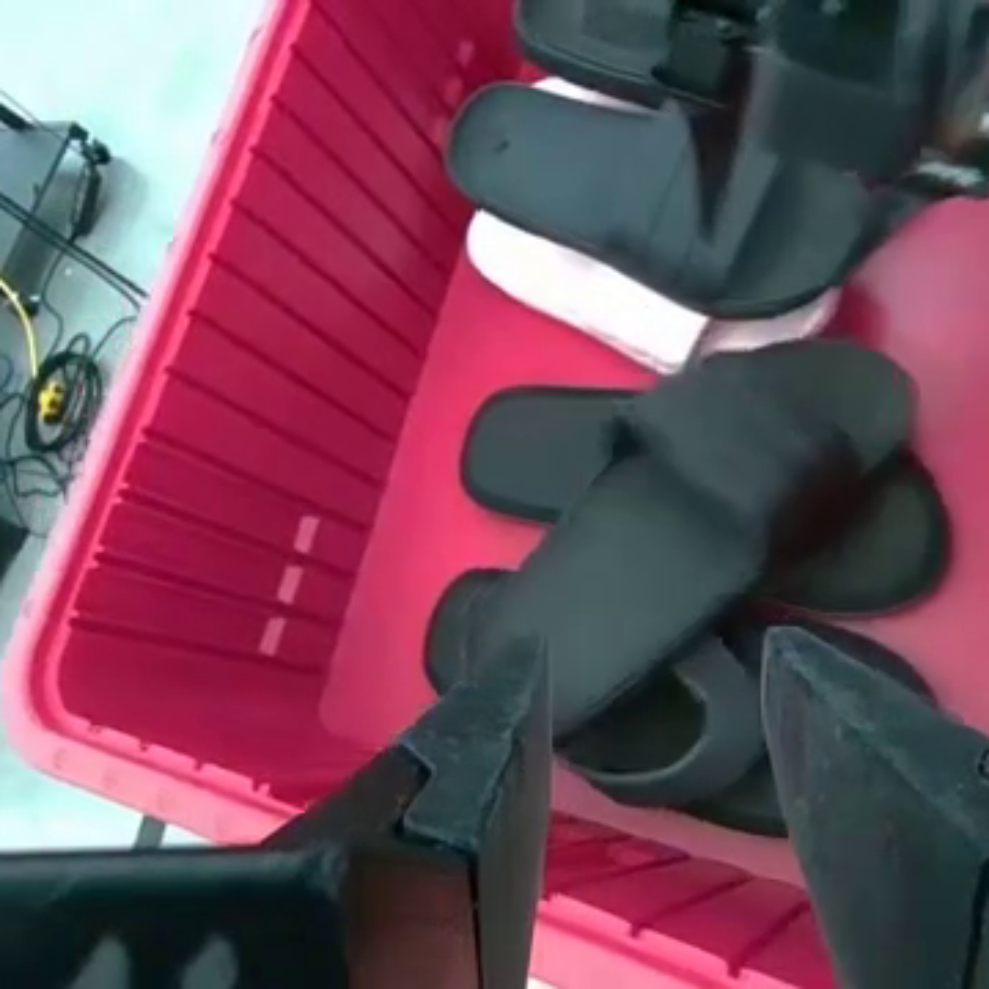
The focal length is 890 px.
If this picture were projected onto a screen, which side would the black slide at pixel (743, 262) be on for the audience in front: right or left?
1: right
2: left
1: right
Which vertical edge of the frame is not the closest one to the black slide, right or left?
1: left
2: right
1: left
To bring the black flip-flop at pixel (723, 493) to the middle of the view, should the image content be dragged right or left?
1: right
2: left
2: left
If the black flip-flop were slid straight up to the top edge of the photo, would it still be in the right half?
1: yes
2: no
1: yes
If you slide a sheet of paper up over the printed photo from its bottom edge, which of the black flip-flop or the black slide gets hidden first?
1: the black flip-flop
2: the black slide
1: the black flip-flop
